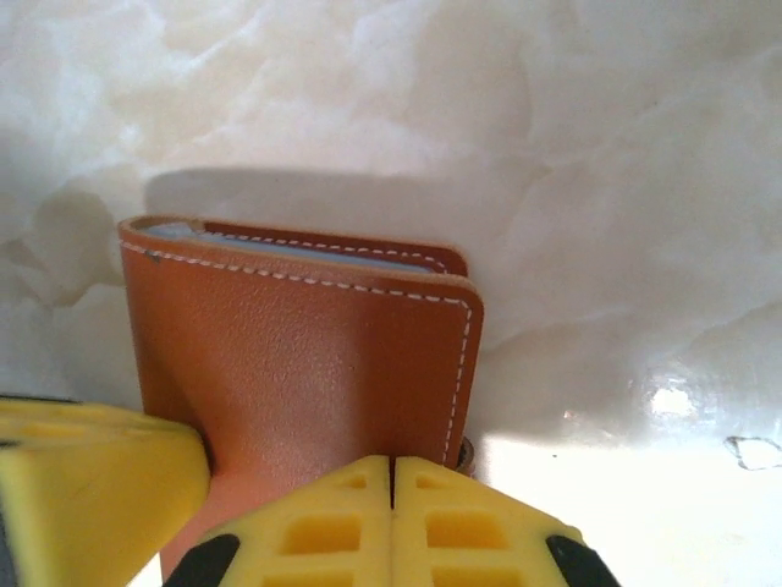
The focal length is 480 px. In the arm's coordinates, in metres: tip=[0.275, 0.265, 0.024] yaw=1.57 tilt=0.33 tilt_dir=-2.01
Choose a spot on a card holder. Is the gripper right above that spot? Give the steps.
Card holder: at (306, 366)
Spot straight below the gripper: (416, 432)
Offset right in the image ≈ -0.017 m
Offset up in the image ≈ 0.023 m
Image right, in the arm's axes = (cos(yaw), sin(yaw)) = (cos(1.57), sin(1.57)) = (0.001, 1.000)
Image up, in the arm's axes = (-sin(yaw), cos(yaw)) = (-1.000, 0.001)
Move = offset right × image right + offset up × image up = -0.017 × (0.001, 1.000) + 0.023 × (-1.000, 0.001) = (-0.023, -0.017) m
Target = tip + move = (0.275, 0.265) + (-0.023, -0.017) = (0.252, 0.248) m
Distance to move = √((-0.023)² + (-0.017)²) = 0.029 m
Lined up (within 0.02 m)? 0.029 ≥ 0.02, so no
